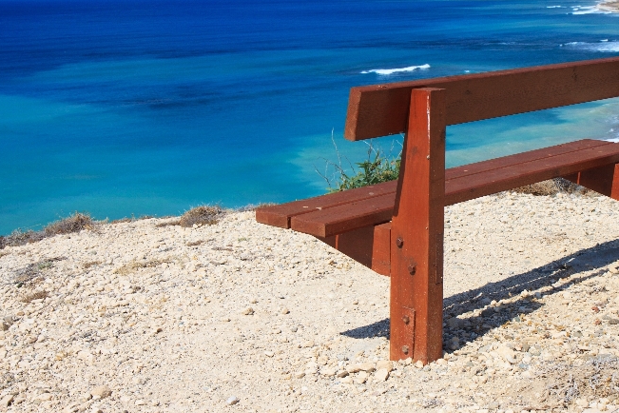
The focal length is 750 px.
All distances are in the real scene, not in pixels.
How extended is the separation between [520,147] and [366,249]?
64.0 feet

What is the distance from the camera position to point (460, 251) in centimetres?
546

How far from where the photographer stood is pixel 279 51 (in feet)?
177

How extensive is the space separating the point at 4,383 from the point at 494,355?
2.58 metres

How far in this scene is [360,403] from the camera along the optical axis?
131 inches

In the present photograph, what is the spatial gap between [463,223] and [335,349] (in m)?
2.55

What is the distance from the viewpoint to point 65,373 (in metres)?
4.19

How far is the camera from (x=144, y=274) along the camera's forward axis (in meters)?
5.60

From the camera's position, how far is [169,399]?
372 cm

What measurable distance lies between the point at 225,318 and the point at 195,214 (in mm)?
2686

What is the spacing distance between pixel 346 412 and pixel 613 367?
3.84 feet

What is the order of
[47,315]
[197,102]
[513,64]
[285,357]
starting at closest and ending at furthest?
[285,357] → [47,315] → [197,102] → [513,64]

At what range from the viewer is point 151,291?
17.3 feet

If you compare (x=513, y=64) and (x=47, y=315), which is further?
(x=513, y=64)

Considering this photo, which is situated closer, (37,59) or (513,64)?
(513,64)

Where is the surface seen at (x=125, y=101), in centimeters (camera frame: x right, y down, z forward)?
(-821, -469, 3403)

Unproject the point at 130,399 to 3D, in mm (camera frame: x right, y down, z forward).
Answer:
(-873, 942, 3775)

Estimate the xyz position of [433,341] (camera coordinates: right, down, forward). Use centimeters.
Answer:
(58, 63, 351)

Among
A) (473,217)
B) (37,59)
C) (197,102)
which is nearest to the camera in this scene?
(473,217)

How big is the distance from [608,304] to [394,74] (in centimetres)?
3429

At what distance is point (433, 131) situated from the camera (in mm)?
3150

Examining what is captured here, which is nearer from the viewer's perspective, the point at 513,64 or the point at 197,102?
the point at 197,102

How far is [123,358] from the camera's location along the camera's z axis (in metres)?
4.28
